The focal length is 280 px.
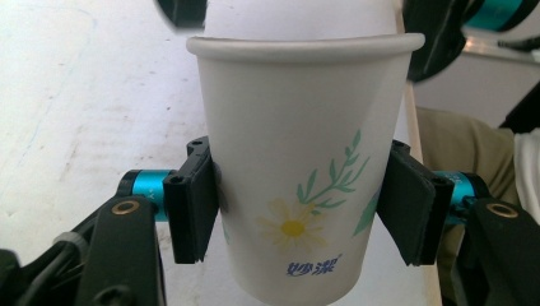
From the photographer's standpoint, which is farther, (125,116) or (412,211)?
(125,116)

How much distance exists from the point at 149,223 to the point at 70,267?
0.019m

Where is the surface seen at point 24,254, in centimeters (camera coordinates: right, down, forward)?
(-16.2, 6.8, 18.1)

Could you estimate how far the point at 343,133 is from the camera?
67 millimetres

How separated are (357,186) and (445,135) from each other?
30.4 cm

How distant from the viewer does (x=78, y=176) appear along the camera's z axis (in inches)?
8.10

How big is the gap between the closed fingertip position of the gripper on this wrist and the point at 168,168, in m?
0.129

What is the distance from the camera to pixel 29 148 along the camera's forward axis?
0.217m

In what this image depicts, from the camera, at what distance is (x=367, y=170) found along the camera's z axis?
0.250 ft

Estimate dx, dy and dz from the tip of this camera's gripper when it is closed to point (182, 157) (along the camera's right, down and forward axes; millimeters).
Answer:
(-77, -2, 99)

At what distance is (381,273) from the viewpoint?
0.573 feet

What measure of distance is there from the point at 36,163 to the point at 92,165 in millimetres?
44

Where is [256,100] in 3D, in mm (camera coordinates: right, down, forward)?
(-3, -12, 64)

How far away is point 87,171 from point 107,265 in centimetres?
18.9

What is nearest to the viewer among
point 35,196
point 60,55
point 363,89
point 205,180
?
point 363,89

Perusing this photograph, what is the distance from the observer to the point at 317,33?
271 mm

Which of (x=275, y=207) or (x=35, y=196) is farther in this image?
(x=35, y=196)

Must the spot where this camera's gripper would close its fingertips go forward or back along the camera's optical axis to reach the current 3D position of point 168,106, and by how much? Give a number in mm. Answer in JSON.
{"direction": "forward", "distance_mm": 121}

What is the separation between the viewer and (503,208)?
67 mm

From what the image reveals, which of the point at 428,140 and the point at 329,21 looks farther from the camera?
the point at 428,140

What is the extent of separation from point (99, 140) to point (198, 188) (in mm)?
183

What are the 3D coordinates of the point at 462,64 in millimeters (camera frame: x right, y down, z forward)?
(746, -336, 1054)

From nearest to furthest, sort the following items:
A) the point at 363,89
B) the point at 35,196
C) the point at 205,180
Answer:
the point at 363,89 → the point at 205,180 → the point at 35,196

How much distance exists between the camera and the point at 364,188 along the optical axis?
3.10 inches

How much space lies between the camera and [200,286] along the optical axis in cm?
17.2

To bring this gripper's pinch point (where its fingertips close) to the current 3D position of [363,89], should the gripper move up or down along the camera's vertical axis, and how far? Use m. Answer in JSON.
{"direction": "up", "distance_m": 0.021}
